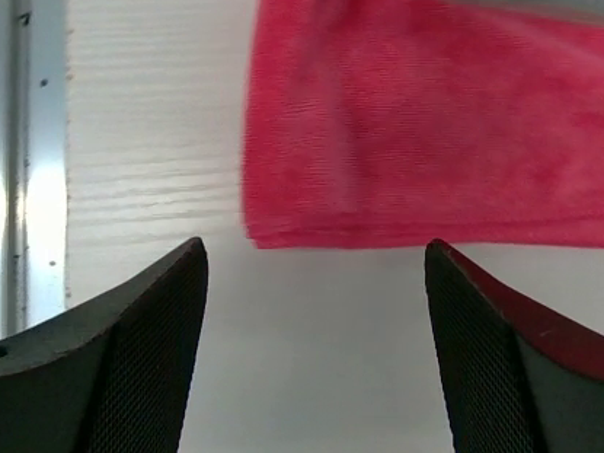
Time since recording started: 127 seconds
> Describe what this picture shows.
A piece of red fabric lies on a pale surface in front of two black gripper fingers, with a shiny metal strip along the left side.
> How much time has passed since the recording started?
127 seconds
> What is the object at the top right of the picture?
A red cloth
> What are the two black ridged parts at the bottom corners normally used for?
They are gripper fingers, used for grasping and holding objects.
> Report the depth value at the spot at column 45, row 280. Report lengths in millimetres.
223 mm
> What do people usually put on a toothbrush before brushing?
Toothpaste
